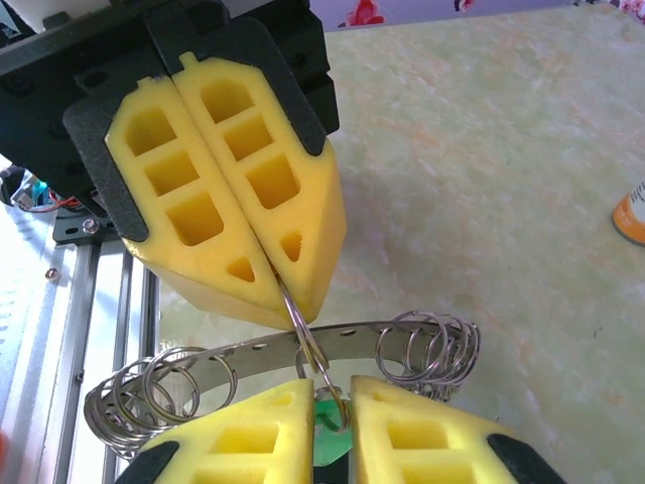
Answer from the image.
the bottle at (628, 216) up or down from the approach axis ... down
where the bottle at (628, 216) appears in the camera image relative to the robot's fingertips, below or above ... above
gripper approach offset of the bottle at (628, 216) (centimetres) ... 25.3
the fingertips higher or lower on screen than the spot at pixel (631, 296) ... lower
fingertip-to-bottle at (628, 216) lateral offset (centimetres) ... 26.7 to the right
